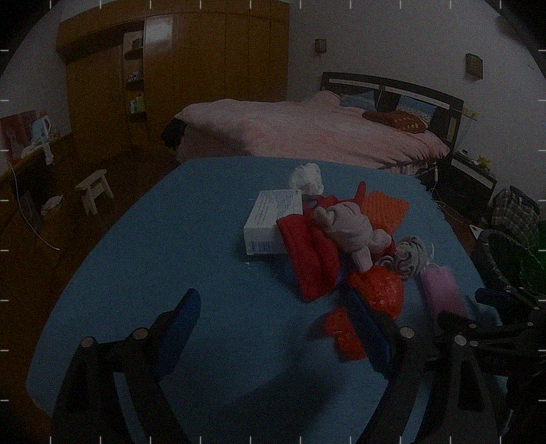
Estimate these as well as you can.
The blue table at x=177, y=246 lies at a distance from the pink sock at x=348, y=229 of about 19.1 centimeters.
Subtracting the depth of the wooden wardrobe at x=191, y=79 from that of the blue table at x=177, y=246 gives -189.0 centimeters.
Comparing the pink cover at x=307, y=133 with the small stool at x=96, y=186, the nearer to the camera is the pink cover.
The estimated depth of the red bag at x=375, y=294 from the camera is 14.4 centimeters.
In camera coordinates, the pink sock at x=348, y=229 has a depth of 16.3 centimeters.
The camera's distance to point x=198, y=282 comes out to 19.5 centimeters.
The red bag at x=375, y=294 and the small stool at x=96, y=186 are 185.7 centimeters apart.
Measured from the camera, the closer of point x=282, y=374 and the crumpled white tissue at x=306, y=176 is point x=282, y=374.
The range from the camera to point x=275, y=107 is 142.0 centimeters.
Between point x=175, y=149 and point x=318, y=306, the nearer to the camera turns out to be point x=318, y=306.
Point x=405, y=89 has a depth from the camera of 149.7 centimeters.
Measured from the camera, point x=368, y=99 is 183.2 centimeters away.
